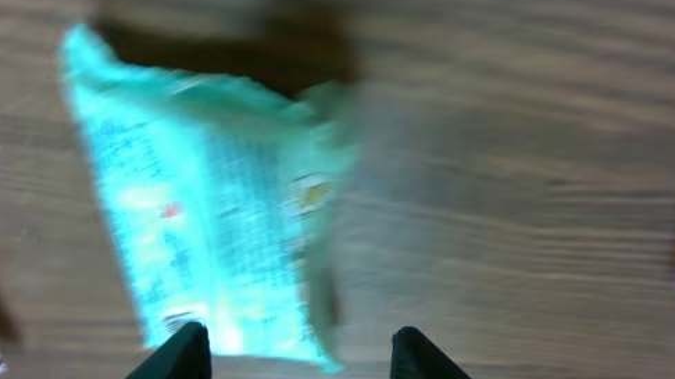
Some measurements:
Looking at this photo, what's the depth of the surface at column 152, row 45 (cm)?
12.4 centimetres.
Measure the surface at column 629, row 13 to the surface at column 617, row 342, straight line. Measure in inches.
5.1 inches.
